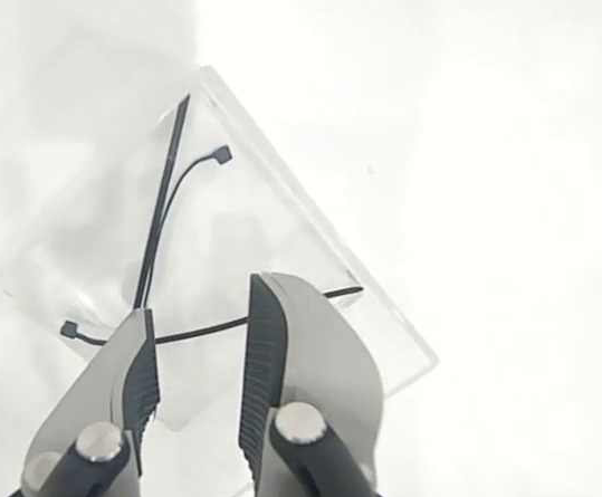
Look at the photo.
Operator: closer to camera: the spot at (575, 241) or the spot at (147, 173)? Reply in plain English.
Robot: Weighing the spot at (575, 241) against the spot at (147, 173) for camera distance, the nearer is the spot at (147, 173).
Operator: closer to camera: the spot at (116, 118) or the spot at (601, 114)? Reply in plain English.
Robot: Weighing the spot at (116, 118) against the spot at (601, 114) for camera distance, the nearer is the spot at (116, 118).
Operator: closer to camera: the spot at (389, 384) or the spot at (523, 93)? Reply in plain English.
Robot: Weighing the spot at (389, 384) against the spot at (523, 93) for camera distance, the nearer is the spot at (523, 93).
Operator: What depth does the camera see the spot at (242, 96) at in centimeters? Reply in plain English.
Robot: The image puts the spot at (242, 96) at a depth of 14.1 centimetres.
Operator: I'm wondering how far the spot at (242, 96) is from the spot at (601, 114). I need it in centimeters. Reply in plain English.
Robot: The vector from the spot at (601, 114) to the spot at (242, 96) has a length of 10.4 centimetres.
